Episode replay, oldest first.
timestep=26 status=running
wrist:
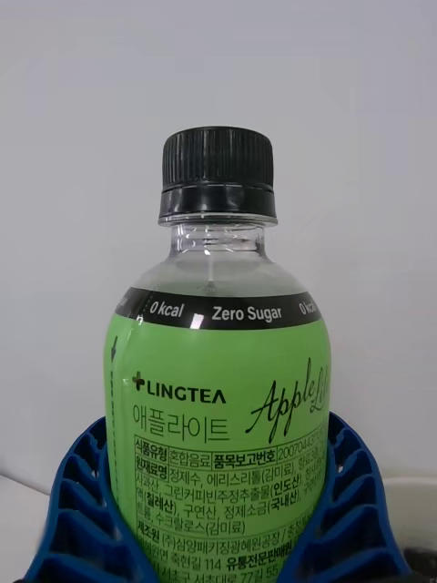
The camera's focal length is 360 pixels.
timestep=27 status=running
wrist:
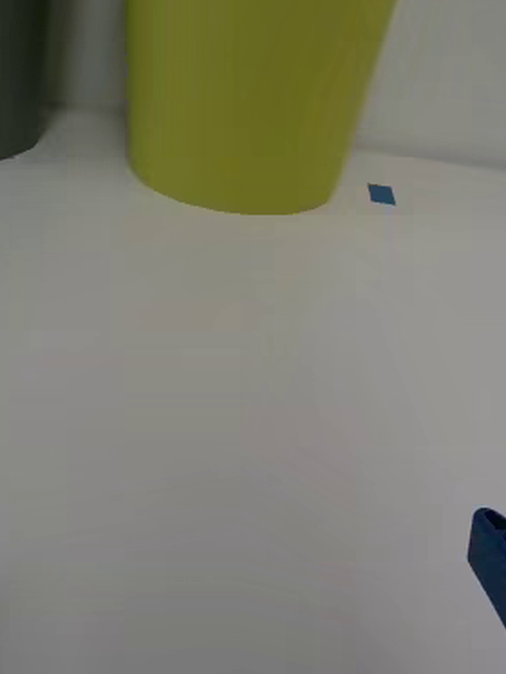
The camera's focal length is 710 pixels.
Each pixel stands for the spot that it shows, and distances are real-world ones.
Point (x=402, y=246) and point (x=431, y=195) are 11.3 centimetres apart.
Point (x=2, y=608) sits 20.9 centimetres from the camera.
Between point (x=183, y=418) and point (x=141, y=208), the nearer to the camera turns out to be point (x=183, y=418).
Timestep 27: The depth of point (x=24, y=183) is 47.1 centimetres.
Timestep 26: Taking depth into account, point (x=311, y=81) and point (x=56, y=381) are 47.3 centimetres apart.
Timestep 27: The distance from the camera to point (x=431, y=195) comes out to 56.5 centimetres.
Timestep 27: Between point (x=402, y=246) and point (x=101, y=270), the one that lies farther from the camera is point (x=402, y=246).
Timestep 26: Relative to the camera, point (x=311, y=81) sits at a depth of 27.0 centimetres.
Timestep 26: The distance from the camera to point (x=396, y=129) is 25.4 centimetres.
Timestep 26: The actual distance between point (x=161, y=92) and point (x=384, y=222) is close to 22.7 centimetres.
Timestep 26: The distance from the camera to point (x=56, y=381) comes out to 50.0 centimetres.
